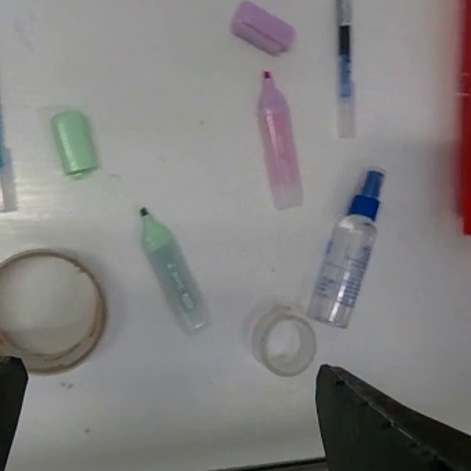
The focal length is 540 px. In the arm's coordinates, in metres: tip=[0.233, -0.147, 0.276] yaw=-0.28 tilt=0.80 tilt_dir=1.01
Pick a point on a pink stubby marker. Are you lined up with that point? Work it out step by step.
Pink stubby marker: at (277, 142)
Spot straight below the gripper: (82, 293)
Offset right in the image ≈ 0.149 m
Offset up in the image ≈ 0.116 m
Image right, in the arm's axes = (cos(yaw), sin(yaw)) = (cos(-0.28), sin(-0.28)) = (0.961, -0.276)
Image up, in the arm's axes = (-sin(yaw), cos(yaw)) = (0.276, 0.961)
Move = offset right × image right + offset up × image up = 0.149 × (0.961, -0.276) + 0.116 × (0.276, 0.961) = (0.175, 0.070) m
Goal = tip + move = (0.233, -0.147) + (0.175, 0.070) = (0.408, -0.077) m
Distance to move = √(0.175² + 0.070²) = 0.188 m
Lined up (within 0.02 m)? 0.188 ≥ 0.02, so no
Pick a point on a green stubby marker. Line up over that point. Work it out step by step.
Green stubby marker: at (172, 271)
Spot straight below the gripper: (82, 293)
Offset right in the image ≈ 0.068 m
Offset up in the image ≈ 0.016 m
Image right, in the arm's axes = (cos(yaw), sin(yaw)) = (cos(-0.28), sin(-0.28)) = (0.961, -0.276)
Image up, in the arm's axes = (-sin(yaw), cos(yaw)) = (0.276, 0.961)
Move = offset right × image right + offset up × image up = 0.068 × (0.961, -0.276) + 0.016 × (0.276, 0.961) = (0.070, -0.003) m
Goal = tip + move = (0.233, -0.147) + (0.070, -0.003) = (0.303, -0.150) m
Distance to move = √(0.070² + (-0.003)²) = 0.070 m
Lined up to begin with (within 0.02 m)? 0.070 ≥ 0.02, so no
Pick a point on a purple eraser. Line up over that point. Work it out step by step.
Purple eraser: at (262, 29)
Spot straight below the gripper: (82, 293)
Offset right in the image ≈ 0.131 m
Offset up in the image ≈ 0.195 m
Image right, in the arm's axes = (cos(yaw), sin(yaw)) = (cos(-0.28), sin(-0.28)) = (0.961, -0.276)
Image up, in the arm's axes = (-sin(yaw), cos(yaw)) = (0.276, 0.961)
Move = offset right × image right + offset up × image up = 0.131 × (0.961, -0.276) + 0.195 × (0.276, 0.961) = (0.180, 0.151) m
Goal = tip + move = (0.233, -0.147) + (0.180, 0.151) = (0.413, 0.004) m
Distance to move = √(0.180² + 0.151²) = 0.235 m
Lined up to begin with (within 0.02 m)? 0.235 ≥ 0.02, so no
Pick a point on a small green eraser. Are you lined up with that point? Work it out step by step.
Small green eraser: at (72, 142)
Spot straight below the gripper: (82, 293)
Offset right in the image ≈ -0.007 m
Offset up in the image ≈ 0.107 m
Image right, in the arm's axes = (cos(yaw), sin(yaw)) = (cos(-0.28), sin(-0.28)) = (0.961, -0.276)
Image up, in the arm's axes = (-sin(yaw), cos(yaw)) = (0.276, 0.961)
Move = offset right × image right + offset up × image up = -0.007 × (0.961, -0.276) + 0.107 × (0.276, 0.961) = (0.023, 0.105) m
Goal = tip + move = (0.233, -0.147) + (0.023, 0.105) = (0.256, -0.042) m
Distance to move = √(0.023² + 0.105²) = 0.107 m
Lined up (within 0.02 m)? 0.107 ≥ 0.02, so no
